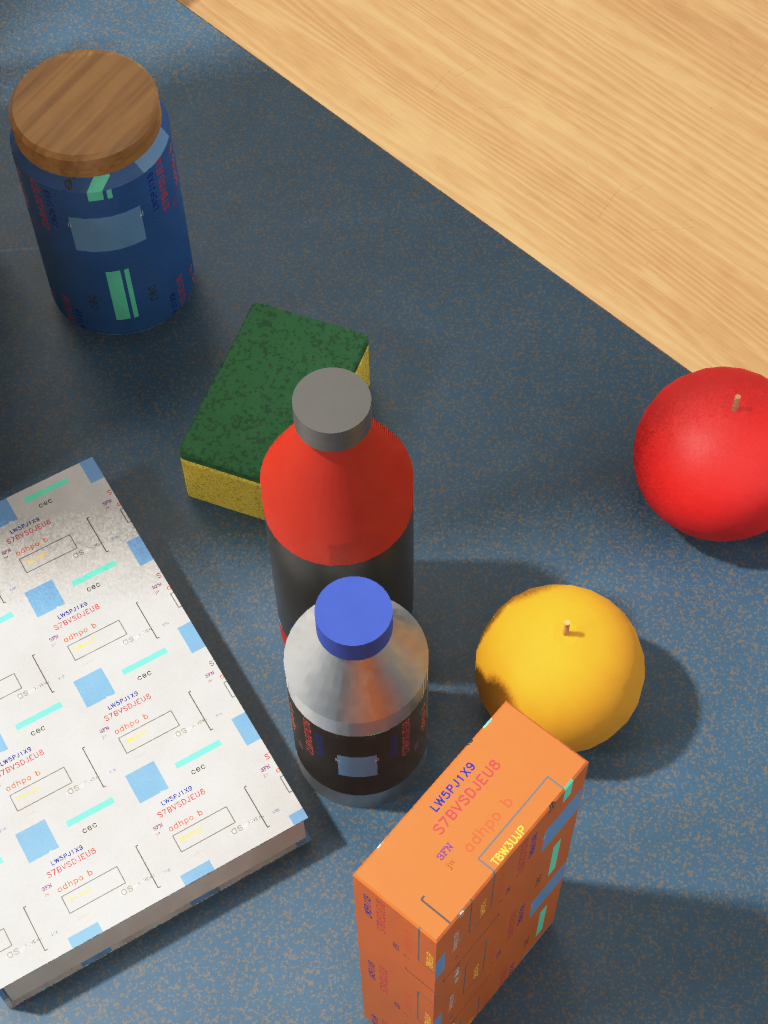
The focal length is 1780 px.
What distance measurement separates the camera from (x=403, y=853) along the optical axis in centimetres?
58.5

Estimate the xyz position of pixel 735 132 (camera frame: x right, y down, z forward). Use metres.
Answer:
(0.427, -0.461, 2.158)

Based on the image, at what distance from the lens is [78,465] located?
0.839 metres

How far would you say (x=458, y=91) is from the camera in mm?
2198

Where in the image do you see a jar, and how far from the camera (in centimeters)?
(102,190), 81.0 centimeters

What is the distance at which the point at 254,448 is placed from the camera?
0.827 meters

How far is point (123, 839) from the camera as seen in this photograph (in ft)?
2.443

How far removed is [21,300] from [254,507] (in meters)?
0.184

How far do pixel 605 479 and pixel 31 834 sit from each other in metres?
0.319

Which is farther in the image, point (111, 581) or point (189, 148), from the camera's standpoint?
point (189, 148)

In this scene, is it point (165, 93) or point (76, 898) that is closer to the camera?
point (76, 898)

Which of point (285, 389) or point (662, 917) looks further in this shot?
point (285, 389)

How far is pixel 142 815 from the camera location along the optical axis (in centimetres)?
75.0

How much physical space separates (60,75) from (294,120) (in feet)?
0.633

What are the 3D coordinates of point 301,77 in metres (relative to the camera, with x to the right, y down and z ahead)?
(-0.103, -0.541, 2.213)

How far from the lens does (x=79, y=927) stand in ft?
2.381

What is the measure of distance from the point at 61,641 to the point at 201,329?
20.0cm

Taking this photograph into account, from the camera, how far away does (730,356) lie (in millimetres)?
1990

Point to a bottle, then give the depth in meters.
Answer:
(358, 694), 0.694 meters
